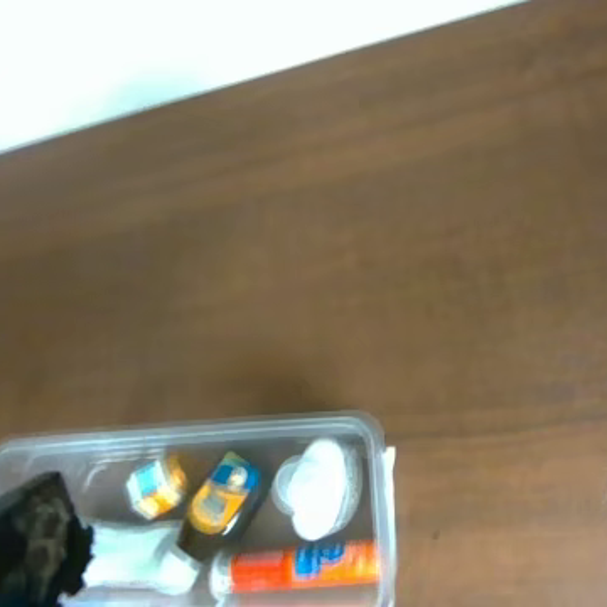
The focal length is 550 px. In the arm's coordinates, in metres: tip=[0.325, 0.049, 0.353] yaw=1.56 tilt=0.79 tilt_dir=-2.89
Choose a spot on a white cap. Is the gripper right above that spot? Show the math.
White cap: at (316, 486)
Spot straight below the gripper: (447, 490)
Error right in the image ≈ -0.075 m
Error up in the image ≈ 0.002 m
Image right, in the arm's axes = (cos(yaw), sin(yaw)) = (cos(1.56), sin(1.56)) = (0.011, 1.000)
Image up, in the arm's axes = (-sin(yaw), cos(yaw)) = (-1.000, 0.011)
Move = error right × image right + error up × image up = -0.075 × (0.011, 1.000) + 0.002 × (-1.000, 0.011) = (-0.003, -0.075) m
Target = tip + move = (0.325, 0.049) + (-0.003, -0.075) = (0.322, -0.026) m
Distance to move = √((-0.003)² + (-0.075)²) = 0.075 m
Lined up (within 0.02 m)? 0.075 ≥ 0.02, so no
